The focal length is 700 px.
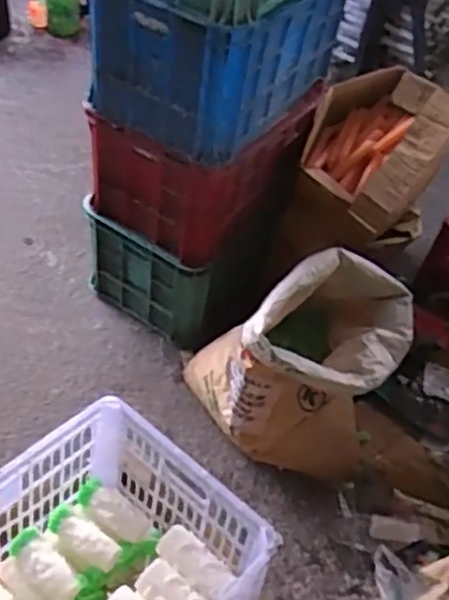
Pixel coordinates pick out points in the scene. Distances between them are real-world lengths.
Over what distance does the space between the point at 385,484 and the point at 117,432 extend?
0.79 m

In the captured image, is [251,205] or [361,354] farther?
[251,205]

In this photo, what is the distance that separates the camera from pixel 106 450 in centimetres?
93.3

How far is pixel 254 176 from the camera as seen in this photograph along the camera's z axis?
145.0 centimetres

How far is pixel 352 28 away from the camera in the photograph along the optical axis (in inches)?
97.34

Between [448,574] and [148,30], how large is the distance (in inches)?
37.18

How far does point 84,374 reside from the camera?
152.8 centimetres

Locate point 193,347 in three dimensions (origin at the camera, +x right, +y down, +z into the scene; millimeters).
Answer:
(-75, 113, 1668)

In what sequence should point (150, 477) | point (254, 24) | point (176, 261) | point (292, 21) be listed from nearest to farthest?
point (150, 477)
point (254, 24)
point (292, 21)
point (176, 261)

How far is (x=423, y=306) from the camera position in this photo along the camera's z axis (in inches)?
70.88

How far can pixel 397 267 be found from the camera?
81.19 inches

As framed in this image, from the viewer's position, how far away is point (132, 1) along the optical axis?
1151 millimetres

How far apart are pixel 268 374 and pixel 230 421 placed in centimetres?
14.6

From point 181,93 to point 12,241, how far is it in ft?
2.45

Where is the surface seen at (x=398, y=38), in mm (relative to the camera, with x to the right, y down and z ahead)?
(589, -891, 2371)

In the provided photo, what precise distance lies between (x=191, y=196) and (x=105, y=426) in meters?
0.58

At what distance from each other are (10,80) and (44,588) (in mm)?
1661

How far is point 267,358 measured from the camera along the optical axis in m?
1.22

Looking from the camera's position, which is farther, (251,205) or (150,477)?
(251,205)

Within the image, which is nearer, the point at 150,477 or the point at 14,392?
the point at 150,477

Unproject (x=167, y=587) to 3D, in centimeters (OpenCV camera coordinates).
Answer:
(-6.7, 33.7, 83.3)

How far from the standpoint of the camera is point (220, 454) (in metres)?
1.48

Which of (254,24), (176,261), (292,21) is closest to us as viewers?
(254,24)
